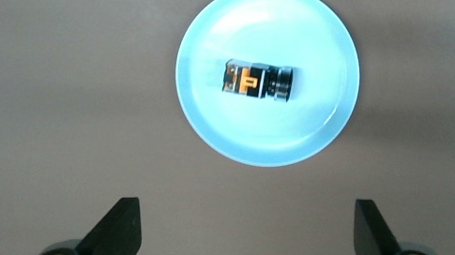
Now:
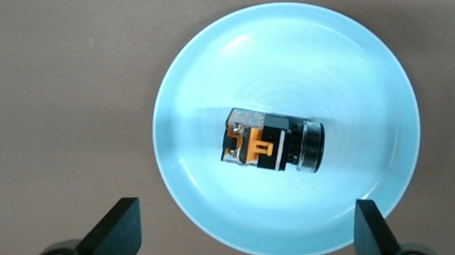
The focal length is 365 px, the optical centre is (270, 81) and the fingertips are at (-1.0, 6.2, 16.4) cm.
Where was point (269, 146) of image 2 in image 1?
[255, 80]
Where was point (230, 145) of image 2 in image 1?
[228, 80]
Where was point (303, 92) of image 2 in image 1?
[280, 48]
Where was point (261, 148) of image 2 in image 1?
[249, 82]
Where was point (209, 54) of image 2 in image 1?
[215, 20]
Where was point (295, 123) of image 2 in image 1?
[274, 68]
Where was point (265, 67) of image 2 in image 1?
[254, 30]
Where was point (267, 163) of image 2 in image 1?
[253, 93]
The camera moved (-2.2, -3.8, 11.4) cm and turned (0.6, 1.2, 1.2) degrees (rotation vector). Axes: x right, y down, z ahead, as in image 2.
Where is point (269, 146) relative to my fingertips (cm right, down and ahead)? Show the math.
Match in image 1: (255, 80)
Lens distortion: small
Corrected for the turn = (255, 80) rotated by (-0.6, -1.2, -1.2) degrees = (247, 84)
Shift in y = 84 - 146 = -62 px
Pixels from centre = 84 - 81 = 3 px
Depth = (focal length * move down - pixels from centre * move ahead) / shift = (365 * (-3.8) - 3 * 11.4) / (-62) = (-1387 - 34.2) / (-62) = -1421.2 / (-62) = 22.9 cm
Right of the camera = (x - centre x) * depth / focal length = (269 - 270) * 22.9 / 365 = -0.1 cm
Down from the camera = (y - centre y) * depth / focal length = (146 - 81) * 22.9 / 365 = 4.1 cm
Offset = (right, down, depth) - fingertips = (-0.1, 4.1, 22.9) - (-1.0, 6.2, 16.4) = (0.9, -2.1, 6.5) cm
If I closed now, would that point be between the fingertips? no
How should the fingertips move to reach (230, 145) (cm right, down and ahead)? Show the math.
Match in image 1: (228, 80)
Lens distortion: small
Corrected for the turn = (228, 80) rotated by (-0.6, -1.2, -1.2) degrees = (220, 85)
Shift in y = 85 - 145 = -60 px
Pixels from centre = 85 - 81 = 4 px
Depth = (focal length * move down - pixels from centre * move ahead) / shift = (365 * (-3.8) - 4 * 11.4) / (-60) = (-1387 - 45.6) / (-60) = -1432.6 / (-60) = 23.9 cm
Right of the camera = (x - centre x) * depth / focal length = (230 - 270) * 23.9 / 365 = -2.6 cm
Down from the camera = (y - centre y) * depth / focal length = (145 - 81) * 23.9 / 365 = 4.2 cm
Offset = (right, down, depth) - fingertips = (-2.6, 4.2, 23.9) - (-1.0, 6.2, 16.4) = (-1.6, -2.0, 7.5) cm
If I closed now, would that point be between the fingertips? no
